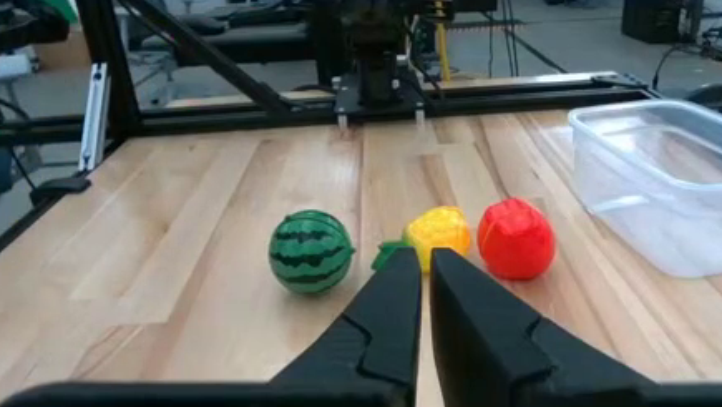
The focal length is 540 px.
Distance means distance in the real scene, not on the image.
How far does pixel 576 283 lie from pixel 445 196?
17.5 centimetres

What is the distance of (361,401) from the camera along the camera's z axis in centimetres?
3.5

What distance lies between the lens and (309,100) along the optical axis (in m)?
0.811

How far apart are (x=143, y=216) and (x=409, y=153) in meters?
0.305

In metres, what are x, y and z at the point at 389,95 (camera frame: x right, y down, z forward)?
(0.041, -0.154, 0.755)

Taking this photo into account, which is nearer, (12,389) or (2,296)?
(12,389)

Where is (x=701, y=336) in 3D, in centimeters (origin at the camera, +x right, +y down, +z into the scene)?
(22.3, 8.7, 34.4)

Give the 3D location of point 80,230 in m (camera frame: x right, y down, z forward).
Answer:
(-0.279, 0.026, 0.543)

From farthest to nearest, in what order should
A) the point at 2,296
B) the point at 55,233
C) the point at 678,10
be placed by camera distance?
the point at 678,10, the point at 55,233, the point at 2,296

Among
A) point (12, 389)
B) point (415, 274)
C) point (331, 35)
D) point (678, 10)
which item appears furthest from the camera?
point (678, 10)

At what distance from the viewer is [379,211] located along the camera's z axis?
0.527 m

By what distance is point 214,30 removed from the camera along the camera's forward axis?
3.773 feet

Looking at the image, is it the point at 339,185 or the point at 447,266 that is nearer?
the point at 447,266

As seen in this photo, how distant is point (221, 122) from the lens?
0.777 meters

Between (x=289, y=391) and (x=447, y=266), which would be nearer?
(x=289, y=391)

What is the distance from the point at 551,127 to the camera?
692mm

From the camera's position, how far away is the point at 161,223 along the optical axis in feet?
1.780

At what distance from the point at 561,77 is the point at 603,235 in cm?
46.5

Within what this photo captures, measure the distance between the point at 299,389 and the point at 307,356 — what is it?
28mm

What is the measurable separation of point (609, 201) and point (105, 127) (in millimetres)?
663

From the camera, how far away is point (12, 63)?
1.716 m

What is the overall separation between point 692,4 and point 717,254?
5.135 m

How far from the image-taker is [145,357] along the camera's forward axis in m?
0.371
